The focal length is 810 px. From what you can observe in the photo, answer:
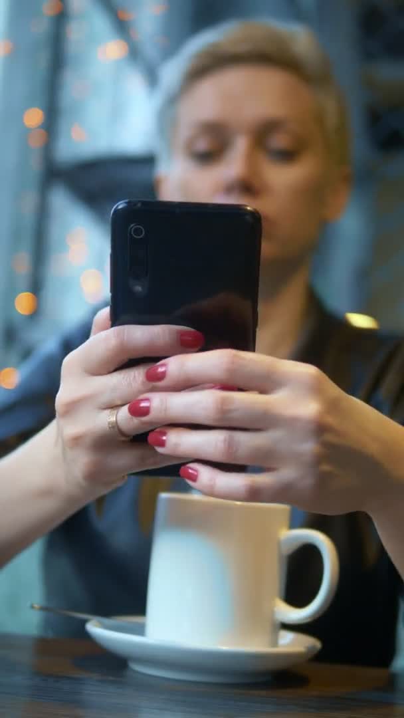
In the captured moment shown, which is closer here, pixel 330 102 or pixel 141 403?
pixel 141 403

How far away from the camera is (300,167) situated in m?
1.19

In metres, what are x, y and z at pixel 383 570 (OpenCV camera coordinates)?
(0.20, 0.23, 0.89)

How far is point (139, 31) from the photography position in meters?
1.52

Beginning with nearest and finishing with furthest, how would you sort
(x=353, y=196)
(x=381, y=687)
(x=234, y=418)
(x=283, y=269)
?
(x=234, y=418)
(x=381, y=687)
(x=283, y=269)
(x=353, y=196)

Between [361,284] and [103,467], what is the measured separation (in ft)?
3.02

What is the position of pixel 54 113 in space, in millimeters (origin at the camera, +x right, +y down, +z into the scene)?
(-275, -457, 1515)

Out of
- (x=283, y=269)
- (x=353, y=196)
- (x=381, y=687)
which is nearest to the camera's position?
(x=381, y=687)

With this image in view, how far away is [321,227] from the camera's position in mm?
1328

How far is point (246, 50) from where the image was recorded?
1240 mm

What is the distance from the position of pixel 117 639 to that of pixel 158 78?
115cm

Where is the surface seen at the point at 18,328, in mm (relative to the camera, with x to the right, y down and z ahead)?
(-327, -54, 1454)

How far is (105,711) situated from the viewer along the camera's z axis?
414 mm

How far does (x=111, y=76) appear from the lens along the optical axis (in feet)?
4.96

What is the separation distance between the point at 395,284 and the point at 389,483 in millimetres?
907

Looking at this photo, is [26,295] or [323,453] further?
[26,295]

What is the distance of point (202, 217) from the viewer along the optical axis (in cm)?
50

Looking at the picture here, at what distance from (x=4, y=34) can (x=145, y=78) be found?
0.30m

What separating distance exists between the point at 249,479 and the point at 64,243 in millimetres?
1082

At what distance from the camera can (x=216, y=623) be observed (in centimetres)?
51

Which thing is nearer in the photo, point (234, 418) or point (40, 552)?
point (234, 418)

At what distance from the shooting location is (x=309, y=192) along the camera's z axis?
121 centimetres

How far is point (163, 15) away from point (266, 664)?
1316 mm
